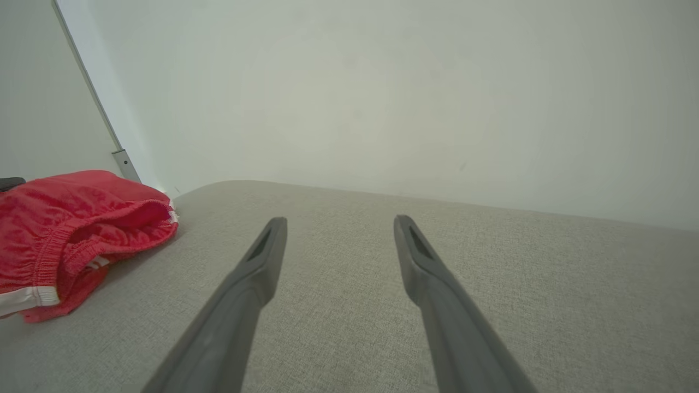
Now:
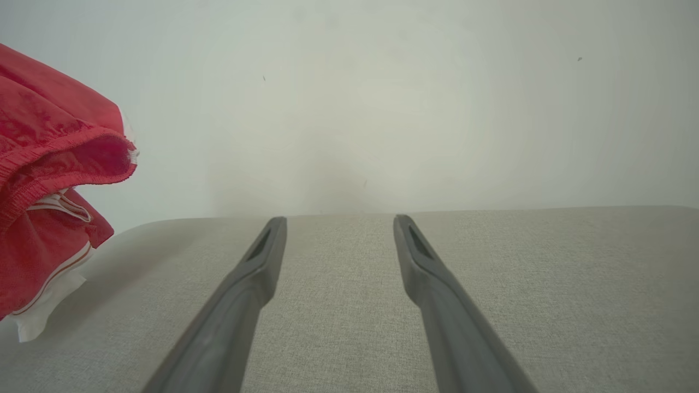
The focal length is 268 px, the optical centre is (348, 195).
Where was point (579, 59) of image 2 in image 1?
out of view
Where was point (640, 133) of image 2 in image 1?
out of view
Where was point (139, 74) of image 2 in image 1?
[232, 29]
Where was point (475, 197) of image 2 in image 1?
[607, 208]
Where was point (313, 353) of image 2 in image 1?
out of view
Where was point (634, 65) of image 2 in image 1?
out of view
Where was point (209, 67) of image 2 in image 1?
[303, 22]
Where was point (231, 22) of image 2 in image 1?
out of view
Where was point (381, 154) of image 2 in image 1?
[489, 137]
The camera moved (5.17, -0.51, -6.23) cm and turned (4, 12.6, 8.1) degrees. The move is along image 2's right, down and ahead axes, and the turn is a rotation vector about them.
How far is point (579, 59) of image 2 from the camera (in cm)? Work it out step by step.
Same point in image 1: out of view, so can't triangulate
Depth ≈ 42.2 cm
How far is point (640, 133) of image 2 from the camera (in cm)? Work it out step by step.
Same point in image 1: out of view, so can't triangulate
Depth ≈ 44.1 cm
